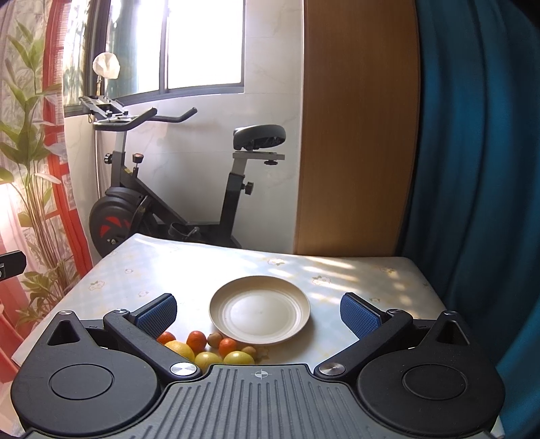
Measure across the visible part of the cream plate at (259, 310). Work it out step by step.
Actual size ~ 20.0 cm
Opposite edges: (208, 310), (310, 310)
Size in pixels = 310 - 208 = 102 px
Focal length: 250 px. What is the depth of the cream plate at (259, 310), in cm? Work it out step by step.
Depth = focal length * actual size / size in pixels = 250 * 20.0 / 102 = 49.0 cm
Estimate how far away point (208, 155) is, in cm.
125.6
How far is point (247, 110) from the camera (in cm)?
112.9
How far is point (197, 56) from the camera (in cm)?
113.2
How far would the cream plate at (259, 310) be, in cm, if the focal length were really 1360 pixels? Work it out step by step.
Depth = focal length * actual size / size in pixels = 1360 * 20.0 / 102 = 266.7 cm
